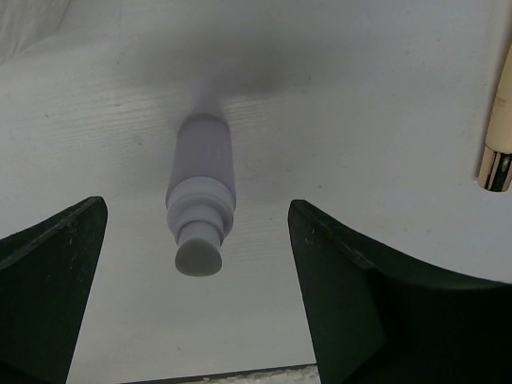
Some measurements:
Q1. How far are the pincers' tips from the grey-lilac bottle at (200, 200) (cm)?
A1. 0.7 cm.

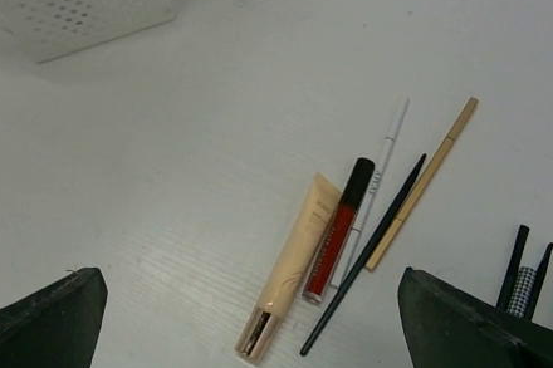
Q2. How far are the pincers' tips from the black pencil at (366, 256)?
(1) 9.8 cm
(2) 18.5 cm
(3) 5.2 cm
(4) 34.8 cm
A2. 2

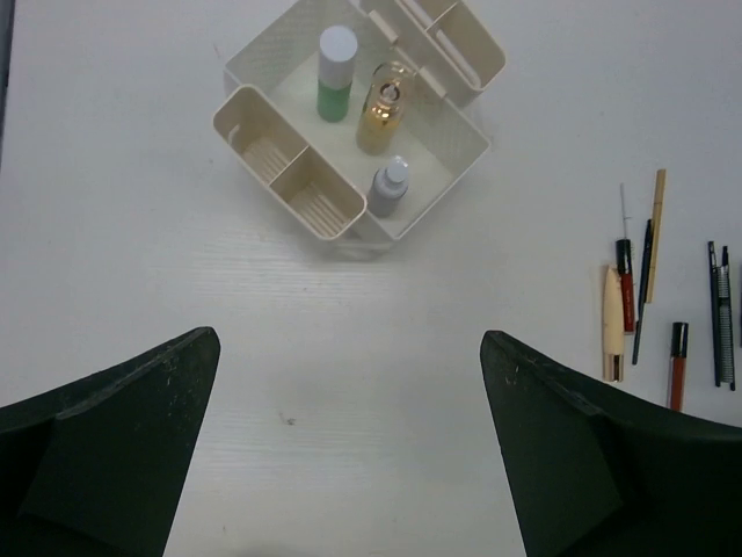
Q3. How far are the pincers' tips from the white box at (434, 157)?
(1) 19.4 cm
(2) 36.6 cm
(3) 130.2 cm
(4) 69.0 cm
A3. 2

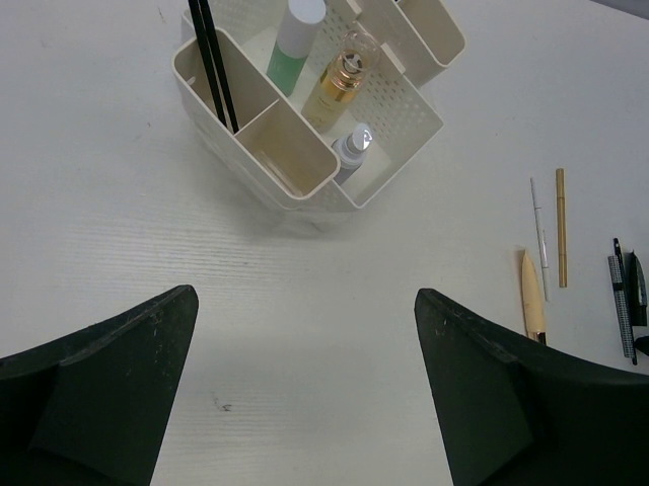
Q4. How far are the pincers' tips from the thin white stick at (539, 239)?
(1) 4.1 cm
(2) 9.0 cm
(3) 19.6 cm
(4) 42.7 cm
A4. 4

